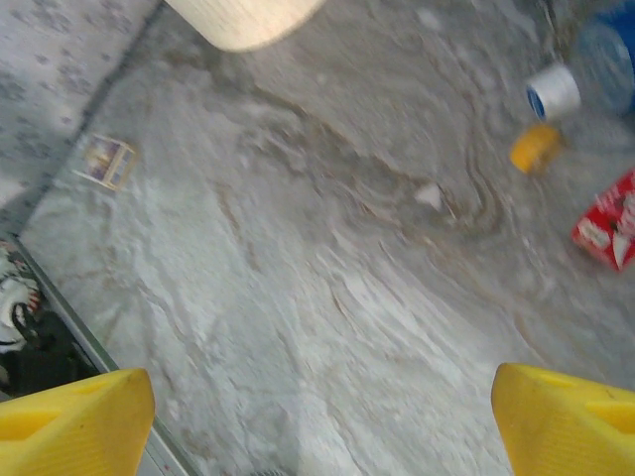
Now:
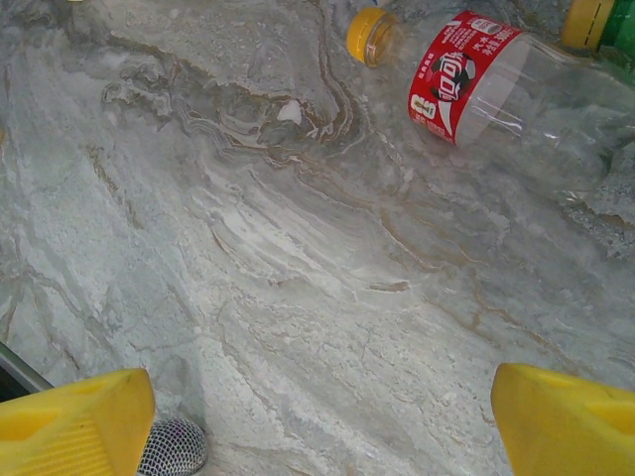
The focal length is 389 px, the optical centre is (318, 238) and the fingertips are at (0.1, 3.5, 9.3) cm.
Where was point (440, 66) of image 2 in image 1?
[623, 203]
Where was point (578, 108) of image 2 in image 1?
out of view
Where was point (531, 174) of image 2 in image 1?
out of view
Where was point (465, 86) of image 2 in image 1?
out of view
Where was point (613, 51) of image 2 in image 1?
out of view
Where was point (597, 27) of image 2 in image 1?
out of view
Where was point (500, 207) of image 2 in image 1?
out of view
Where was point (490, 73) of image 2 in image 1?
out of view
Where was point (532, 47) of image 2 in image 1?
out of view
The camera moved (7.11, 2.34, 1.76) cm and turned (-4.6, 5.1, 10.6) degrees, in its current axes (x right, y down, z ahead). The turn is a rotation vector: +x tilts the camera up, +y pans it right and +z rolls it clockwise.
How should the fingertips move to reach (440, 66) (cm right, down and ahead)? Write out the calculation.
Match in image 1: (623, 203)
Lens distortion: small
Corrected for the turn = (623, 203) rotated by (4.6, -5.1, -10.6) degrees = (561, 124)
Disparity in x = 561 - 440 = 121 px
Pixels from centre = 561 - 318 = 243 px
Depth = (focal length × move right - pixels from centre × move ahead) / disparity = (389 × 7.11 - 243 × 1.76) / 121 = (2765.79 - 427.68) / 121 = 2338.11 / 121 = 19.3 cm
Right of the camera = (x - centre x) × depth / focal length = (440 - 318) × 19.3 / 389 = 6.1 cm
Down from the camera = (y - centre y) × depth / focal length = (66 - 238) × 19.3 / 389 = -8.5 cm
From the fingertips = (right, down, depth) - fingertips = (6.1, -8.5, 19.3) - (0.1, 3.5, 9.3) = (6.0, -12.0, 10.0) cm
Would closing now pinch that exact spot? no
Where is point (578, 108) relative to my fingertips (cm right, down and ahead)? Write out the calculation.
Match in image 1: out of view, so can't triangulate
Depth ≈ 17.2 cm
Right of the camera ≈ 11.7 cm
Down from the camera ≈ -5.8 cm
From the fingertips = (right, down, depth) - fingertips = (11.7, -5.8, 17.2) - (0.1, 3.5, 9.3) = (11.6, -9.3, 7.9) cm
Would closing now pinch that exact spot? no
